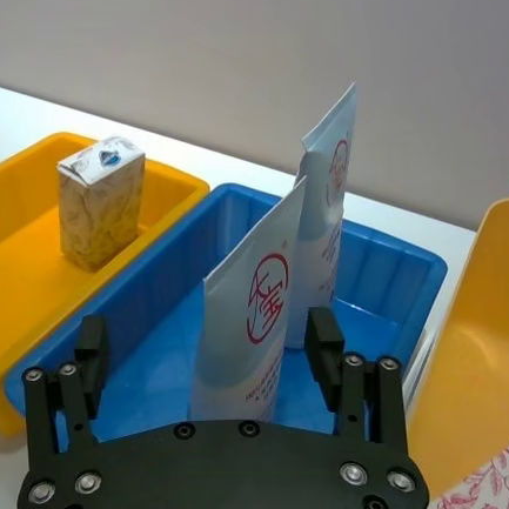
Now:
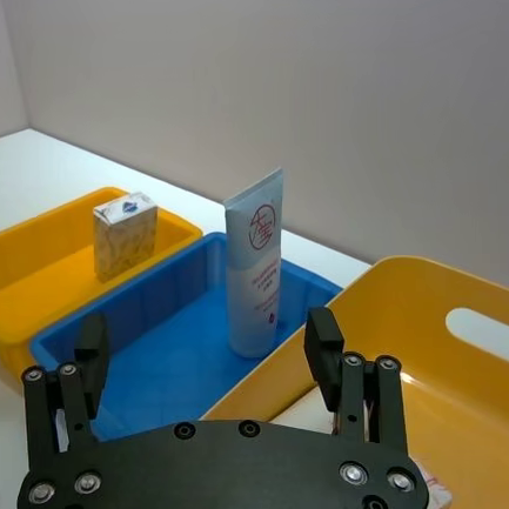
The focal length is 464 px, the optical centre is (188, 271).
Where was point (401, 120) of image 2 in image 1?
[455, 17]
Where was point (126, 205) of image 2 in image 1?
[104, 155]
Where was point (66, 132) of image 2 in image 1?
out of view
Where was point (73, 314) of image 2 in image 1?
[61, 328]
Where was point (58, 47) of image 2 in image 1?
out of view
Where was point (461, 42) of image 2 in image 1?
out of view
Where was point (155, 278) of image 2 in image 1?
[163, 256]
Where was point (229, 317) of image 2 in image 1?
hidden
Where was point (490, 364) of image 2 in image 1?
out of view
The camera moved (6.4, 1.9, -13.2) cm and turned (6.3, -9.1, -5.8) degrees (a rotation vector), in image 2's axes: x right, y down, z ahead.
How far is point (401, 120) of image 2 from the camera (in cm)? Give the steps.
Same point in image 1: (455, 17)
Lens distortion: small
Corrected for the turn = (455, 17) rotated by (-6.3, 9.1, 5.8) degrees = (570, 88)
Shift in x = 570 - 401 = 169 px
Pixels from centre = 570 - 188 = 382 px
Depth = (focal length · move right - pixels from centre · move ahead) / shift = (464 · 6.4 - 382 · (-13.2)) / 169 = (2969.6 - (-5042.4)) / 169 = 8012 / 169 = 47.4 cm
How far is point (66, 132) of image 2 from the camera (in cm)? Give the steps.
Same point in image 1: out of view, so can't triangulate
Depth by eye ≈ 90.3 cm
